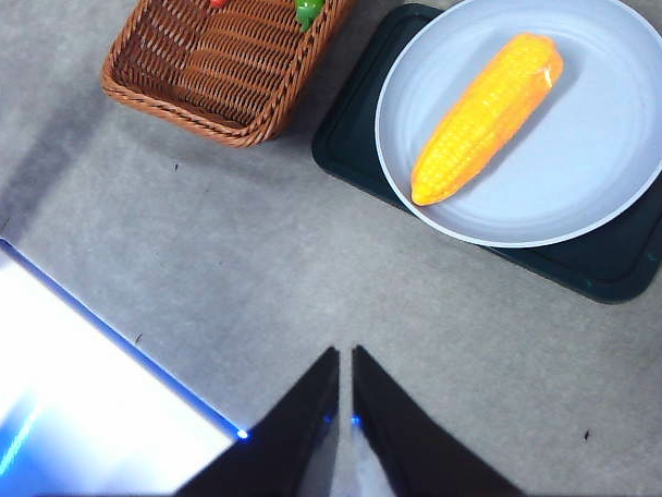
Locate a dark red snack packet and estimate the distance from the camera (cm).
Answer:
No dark red snack packet visible.
Locate the light-blue plate with one point.
Answer:
(629, 168)
Is the point at (591, 86) farther from the camera than the point at (236, 84), or is it the other way around?
Answer:
The point at (236, 84).
Find the depth of the point at (449, 318). (Unit: cm)
Answer:
34.4 cm.
Tell me how far into the scene the corn sits, measured from the camera. (Unit: cm)
Answer:
32.3 cm.
